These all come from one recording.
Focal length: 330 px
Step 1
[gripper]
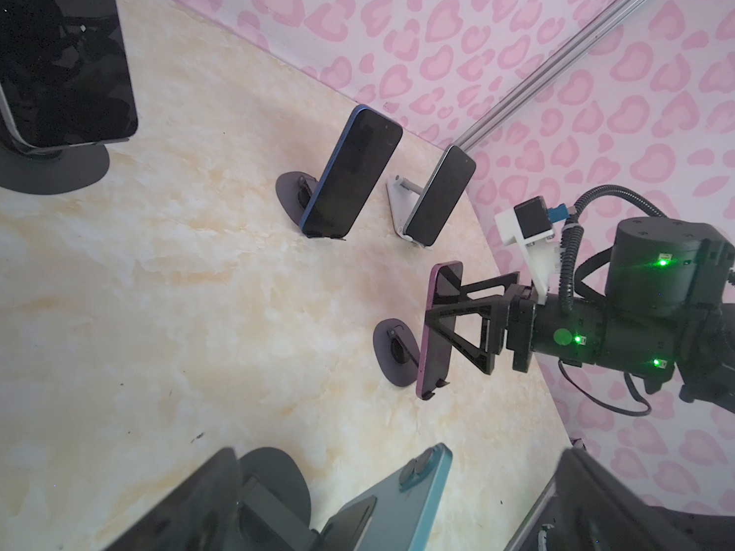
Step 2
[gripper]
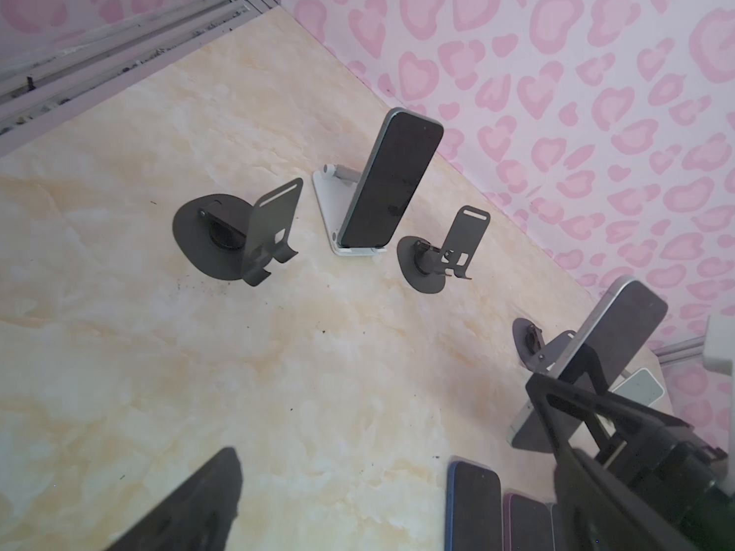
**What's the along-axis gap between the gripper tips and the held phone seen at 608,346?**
132 millimeters

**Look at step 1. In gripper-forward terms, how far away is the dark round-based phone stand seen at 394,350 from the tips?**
277 millimeters

